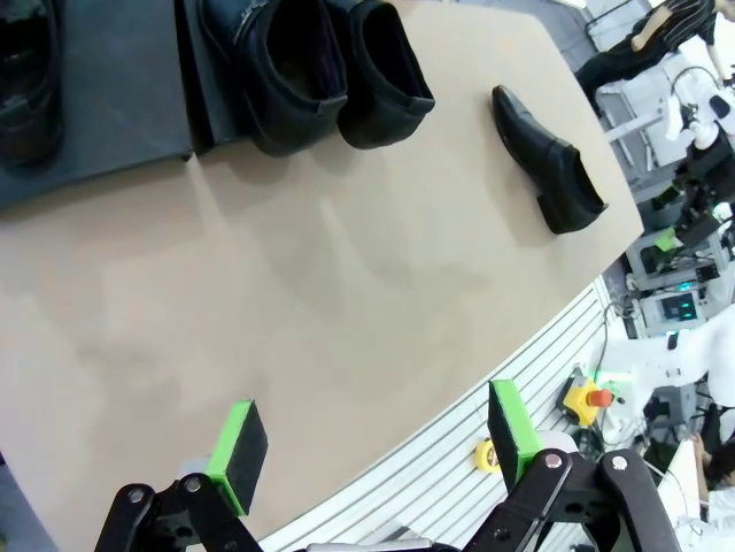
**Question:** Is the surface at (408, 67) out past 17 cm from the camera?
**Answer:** yes

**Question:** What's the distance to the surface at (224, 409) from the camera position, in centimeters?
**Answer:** 37

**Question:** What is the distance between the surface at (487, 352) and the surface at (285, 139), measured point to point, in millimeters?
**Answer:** 375

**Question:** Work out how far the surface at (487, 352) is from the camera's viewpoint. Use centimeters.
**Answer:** 54

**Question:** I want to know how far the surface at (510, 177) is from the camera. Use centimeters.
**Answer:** 63

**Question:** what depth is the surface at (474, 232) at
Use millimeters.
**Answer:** 569

